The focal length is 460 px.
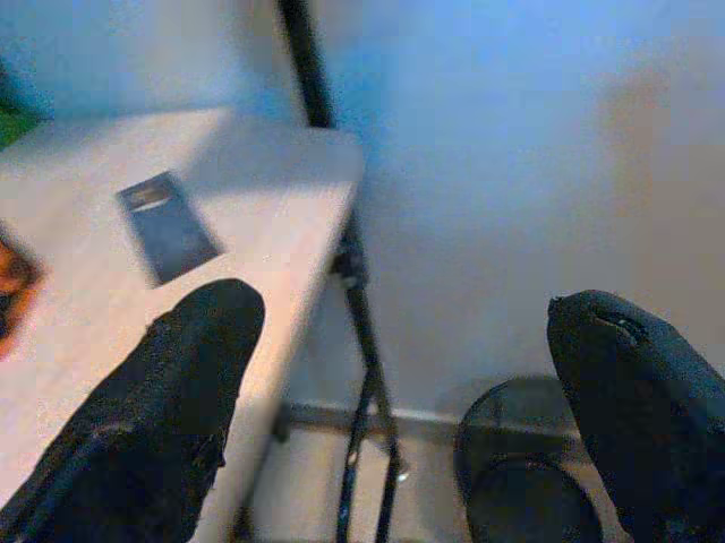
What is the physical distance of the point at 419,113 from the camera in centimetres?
43.7

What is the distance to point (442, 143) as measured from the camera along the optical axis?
0.458 m

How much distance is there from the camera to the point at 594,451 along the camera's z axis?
0.085 metres

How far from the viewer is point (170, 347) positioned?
7.0cm

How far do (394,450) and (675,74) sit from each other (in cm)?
70.3

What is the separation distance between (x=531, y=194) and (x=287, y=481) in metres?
0.676

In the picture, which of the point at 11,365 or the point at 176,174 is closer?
the point at 11,365

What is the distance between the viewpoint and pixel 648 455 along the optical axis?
0.070 m

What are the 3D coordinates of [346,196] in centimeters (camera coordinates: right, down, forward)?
(-1.3, -4.7, 29.3)

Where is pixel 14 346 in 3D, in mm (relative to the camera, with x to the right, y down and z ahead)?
(-175, 37, 228)

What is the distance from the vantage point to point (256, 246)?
0.868ft

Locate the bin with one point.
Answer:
[528,498]

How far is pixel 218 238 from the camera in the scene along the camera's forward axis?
273 millimetres

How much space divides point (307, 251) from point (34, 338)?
0.143 meters

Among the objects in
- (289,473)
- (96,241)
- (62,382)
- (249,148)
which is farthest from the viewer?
(289,473)

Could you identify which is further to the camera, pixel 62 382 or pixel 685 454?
pixel 62 382

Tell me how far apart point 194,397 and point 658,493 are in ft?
0.229

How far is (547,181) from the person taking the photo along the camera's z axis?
471mm
